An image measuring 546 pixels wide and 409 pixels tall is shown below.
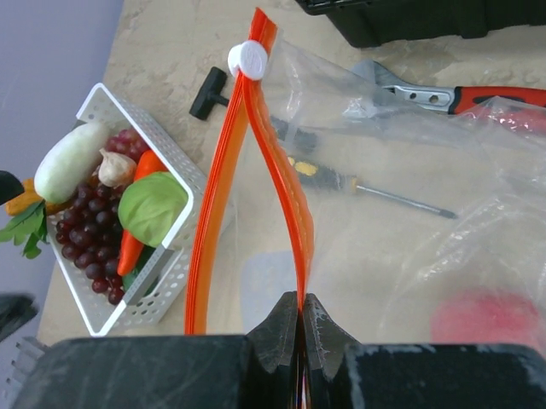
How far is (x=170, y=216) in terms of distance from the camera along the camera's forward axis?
0.405 meters

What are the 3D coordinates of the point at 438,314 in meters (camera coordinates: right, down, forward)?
(0.140, 0.093, 0.300)

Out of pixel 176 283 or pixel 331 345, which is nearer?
pixel 331 345

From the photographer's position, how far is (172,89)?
0.585m

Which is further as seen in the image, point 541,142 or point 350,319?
point 350,319

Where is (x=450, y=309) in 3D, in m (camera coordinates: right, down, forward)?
(0.148, 0.088, 0.294)

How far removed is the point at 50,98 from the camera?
0.671m

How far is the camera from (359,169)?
0.373 m

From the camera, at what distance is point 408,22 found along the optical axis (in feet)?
1.104

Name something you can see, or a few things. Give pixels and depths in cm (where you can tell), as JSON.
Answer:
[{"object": "orange zipper", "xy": [279, 170]}, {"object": "cabbage", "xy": [151, 205], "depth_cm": 40.7}, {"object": "white basket", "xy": [186, 182], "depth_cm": 39.7}, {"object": "white slider", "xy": [247, 60], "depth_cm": 14.8}]

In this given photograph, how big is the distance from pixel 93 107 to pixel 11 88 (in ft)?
0.619

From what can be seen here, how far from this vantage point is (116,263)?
48.2 cm

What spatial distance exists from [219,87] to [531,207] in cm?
39.9

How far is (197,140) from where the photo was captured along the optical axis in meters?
0.527

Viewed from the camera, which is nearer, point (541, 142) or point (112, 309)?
point (541, 142)

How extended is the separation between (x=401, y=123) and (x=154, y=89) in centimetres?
42.3

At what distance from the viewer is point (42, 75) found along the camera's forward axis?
0.659 meters

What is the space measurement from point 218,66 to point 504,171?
0.399m
